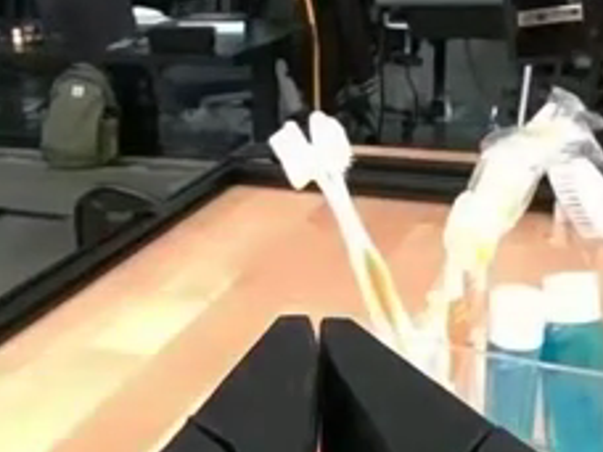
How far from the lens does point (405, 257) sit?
66.7 cm

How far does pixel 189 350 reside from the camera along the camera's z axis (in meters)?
0.529

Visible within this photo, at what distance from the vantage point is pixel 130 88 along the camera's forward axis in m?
3.743

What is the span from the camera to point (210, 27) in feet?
7.723

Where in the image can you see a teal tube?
(572,379)

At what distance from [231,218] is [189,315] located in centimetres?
19.8

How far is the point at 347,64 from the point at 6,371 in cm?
246.2

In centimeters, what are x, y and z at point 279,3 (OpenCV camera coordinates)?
(-8.0, -74.1, 284.0)

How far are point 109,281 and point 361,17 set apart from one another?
93.69 inches

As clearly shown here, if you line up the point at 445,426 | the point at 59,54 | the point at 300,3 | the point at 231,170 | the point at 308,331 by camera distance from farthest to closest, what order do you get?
1. the point at 300,3
2. the point at 59,54
3. the point at 231,170
4. the point at 308,331
5. the point at 445,426

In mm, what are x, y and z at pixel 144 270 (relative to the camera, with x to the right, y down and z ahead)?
(-121, 34, 648)

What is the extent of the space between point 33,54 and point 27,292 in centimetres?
184.2

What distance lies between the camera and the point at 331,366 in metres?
0.091

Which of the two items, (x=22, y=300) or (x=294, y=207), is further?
(x=294, y=207)

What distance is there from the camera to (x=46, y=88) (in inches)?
153.36

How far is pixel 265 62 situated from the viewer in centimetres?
229.7

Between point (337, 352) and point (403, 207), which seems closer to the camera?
point (337, 352)

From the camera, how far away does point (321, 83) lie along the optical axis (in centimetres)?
274.3
